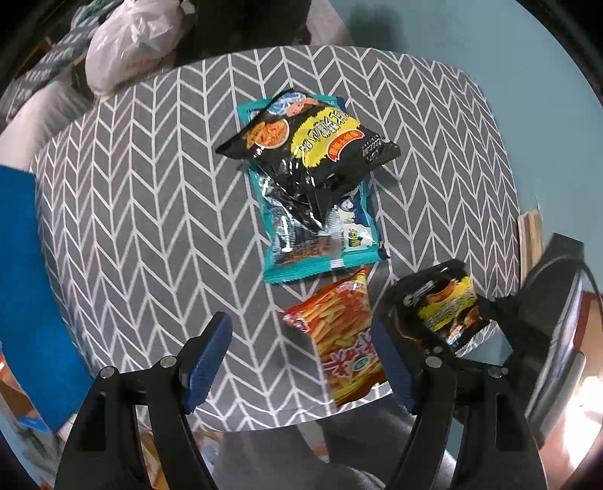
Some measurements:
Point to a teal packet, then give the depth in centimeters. (320, 248), 16.3 cm
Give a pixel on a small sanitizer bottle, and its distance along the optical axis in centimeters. Not in the image.
